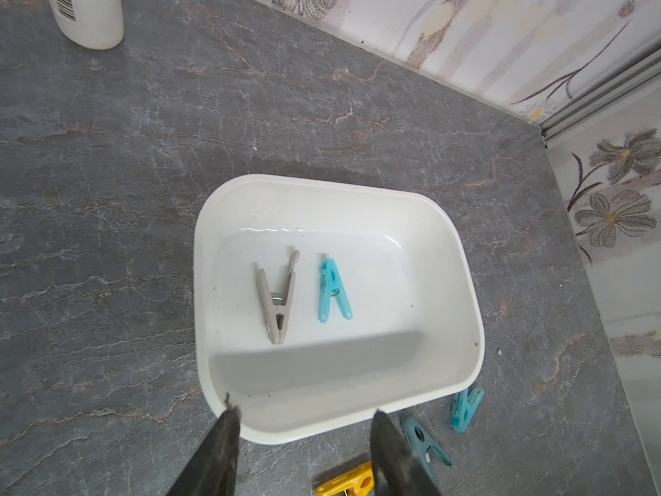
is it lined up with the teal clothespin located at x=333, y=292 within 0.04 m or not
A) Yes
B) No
B) No
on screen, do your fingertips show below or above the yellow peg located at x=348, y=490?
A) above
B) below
A) above
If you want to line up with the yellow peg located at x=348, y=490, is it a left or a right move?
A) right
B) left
A) right
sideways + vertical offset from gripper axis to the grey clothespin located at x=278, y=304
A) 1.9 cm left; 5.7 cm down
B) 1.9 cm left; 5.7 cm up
A) 1.9 cm left; 5.7 cm down
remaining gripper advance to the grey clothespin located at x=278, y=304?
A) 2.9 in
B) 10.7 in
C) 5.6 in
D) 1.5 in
C) 5.6 in
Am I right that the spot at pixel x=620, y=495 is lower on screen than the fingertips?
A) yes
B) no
A) yes
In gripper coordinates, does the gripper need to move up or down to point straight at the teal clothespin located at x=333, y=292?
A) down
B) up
A) down
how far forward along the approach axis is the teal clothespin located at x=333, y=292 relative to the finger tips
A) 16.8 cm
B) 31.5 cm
A) 16.8 cm
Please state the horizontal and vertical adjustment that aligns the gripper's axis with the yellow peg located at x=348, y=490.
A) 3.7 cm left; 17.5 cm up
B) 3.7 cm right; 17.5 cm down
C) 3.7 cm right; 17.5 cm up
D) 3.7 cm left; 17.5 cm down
B) 3.7 cm right; 17.5 cm down
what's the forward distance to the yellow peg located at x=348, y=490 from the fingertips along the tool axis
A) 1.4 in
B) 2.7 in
B) 2.7 in
